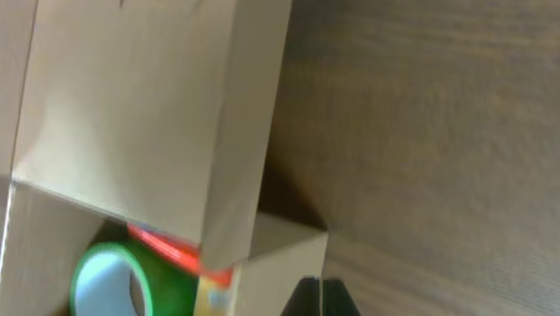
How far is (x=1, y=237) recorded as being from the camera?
0.483m

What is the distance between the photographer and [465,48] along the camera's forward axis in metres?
0.228

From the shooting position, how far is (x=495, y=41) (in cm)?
21.9

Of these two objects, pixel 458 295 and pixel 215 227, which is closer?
pixel 215 227

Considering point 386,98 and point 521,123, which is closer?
point 521,123

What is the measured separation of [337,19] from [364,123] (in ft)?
0.244

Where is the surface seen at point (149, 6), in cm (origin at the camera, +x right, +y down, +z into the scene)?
(-7.0, -8.2, 22.4)

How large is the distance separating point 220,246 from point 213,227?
10 mm

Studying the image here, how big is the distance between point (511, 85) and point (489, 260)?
0.101 metres

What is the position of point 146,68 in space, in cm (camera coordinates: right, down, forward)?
(-7.1, -4.8, 22.5)

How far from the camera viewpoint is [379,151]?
0.256 m

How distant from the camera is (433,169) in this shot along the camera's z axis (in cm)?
23.8

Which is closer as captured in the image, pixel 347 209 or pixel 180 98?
pixel 180 98

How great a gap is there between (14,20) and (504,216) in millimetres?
316

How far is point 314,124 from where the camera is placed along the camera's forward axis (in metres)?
0.280

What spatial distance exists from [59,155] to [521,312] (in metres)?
0.286

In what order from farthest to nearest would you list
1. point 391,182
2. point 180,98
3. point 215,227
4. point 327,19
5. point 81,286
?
point 81,286, point 327,19, point 391,182, point 180,98, point 215,227

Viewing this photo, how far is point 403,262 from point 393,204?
37 millimetres

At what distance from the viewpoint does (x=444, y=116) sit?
235 mm

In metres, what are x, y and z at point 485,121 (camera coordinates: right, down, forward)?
(0.119, -0.021, 0.223)

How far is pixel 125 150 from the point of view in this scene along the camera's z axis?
0.232m

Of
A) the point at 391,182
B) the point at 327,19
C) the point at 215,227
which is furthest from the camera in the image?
the point at 327,19

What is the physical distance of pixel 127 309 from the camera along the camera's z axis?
1.196 ft
